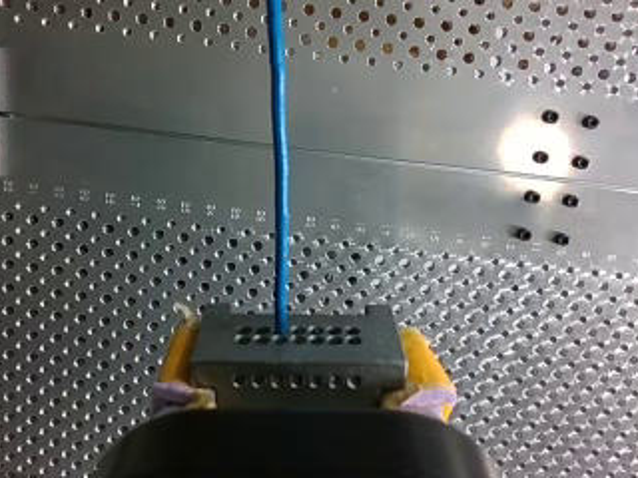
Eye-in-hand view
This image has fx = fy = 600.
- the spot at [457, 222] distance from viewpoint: 47.8 centimetres
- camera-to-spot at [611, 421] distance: 52.5 centimetres
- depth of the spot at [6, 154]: 45.8 centimetres
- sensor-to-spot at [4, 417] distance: 51.2 centimetres
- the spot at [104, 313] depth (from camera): 49.0 centimetres
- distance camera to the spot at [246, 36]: 44.1 centimetres
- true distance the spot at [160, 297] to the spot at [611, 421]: 39.7 centimetres
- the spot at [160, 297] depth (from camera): 48.8 centimetres
